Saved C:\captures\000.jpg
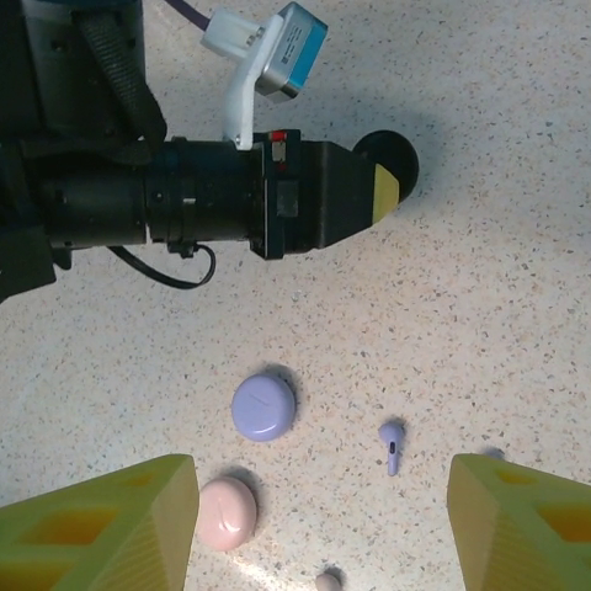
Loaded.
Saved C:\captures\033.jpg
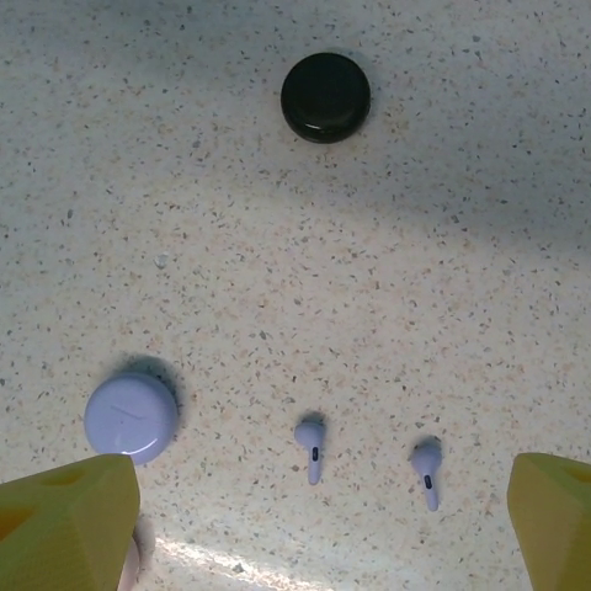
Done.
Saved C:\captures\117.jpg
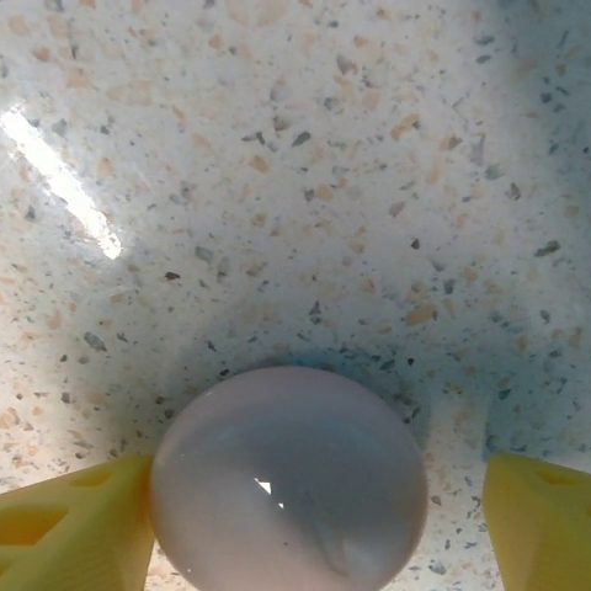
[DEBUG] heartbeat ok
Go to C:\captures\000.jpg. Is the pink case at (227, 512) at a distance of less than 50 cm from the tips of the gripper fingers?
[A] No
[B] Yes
[B]
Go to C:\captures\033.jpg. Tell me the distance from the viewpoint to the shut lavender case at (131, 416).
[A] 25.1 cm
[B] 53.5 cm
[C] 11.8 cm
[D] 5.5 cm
[A]
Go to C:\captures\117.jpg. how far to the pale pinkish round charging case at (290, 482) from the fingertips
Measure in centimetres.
1.8 cm
